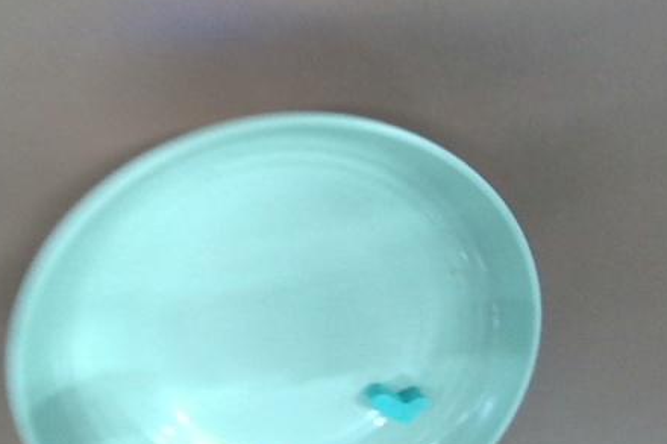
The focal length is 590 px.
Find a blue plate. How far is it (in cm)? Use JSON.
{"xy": [299, 288], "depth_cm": 22.9}
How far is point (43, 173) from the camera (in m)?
0.195
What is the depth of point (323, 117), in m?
0.180
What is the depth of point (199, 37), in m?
0.184
